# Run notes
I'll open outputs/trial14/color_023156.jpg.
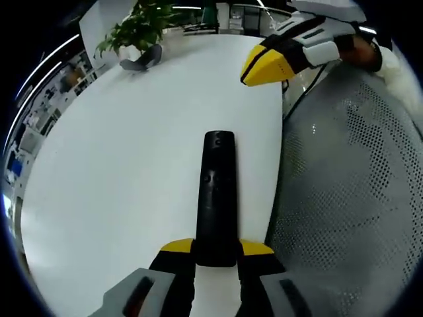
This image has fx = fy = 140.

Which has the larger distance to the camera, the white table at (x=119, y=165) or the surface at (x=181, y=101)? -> Farther: the surface at (x=181, y=101)
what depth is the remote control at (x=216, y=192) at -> Its depth is about 12.5 cm.
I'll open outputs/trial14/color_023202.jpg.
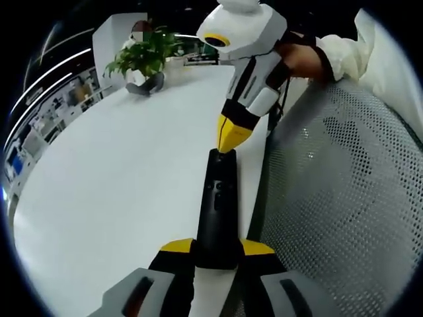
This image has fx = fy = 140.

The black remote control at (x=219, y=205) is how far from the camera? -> It's roughly 12.4 cm from the lens.
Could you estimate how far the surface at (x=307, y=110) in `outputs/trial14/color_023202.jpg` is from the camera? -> Around 14.9 cm.
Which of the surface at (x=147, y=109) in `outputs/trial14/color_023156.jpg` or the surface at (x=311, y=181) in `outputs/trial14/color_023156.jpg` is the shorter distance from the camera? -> It's the surface at (x=311, y=181) in `outputs/trial14/color_023156.jpg`.
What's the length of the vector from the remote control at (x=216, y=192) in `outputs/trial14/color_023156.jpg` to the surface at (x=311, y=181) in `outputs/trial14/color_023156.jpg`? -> Roughly 10.2 cm in a straight line.
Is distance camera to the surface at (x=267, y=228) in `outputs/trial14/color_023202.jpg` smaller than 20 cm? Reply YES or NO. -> YES.
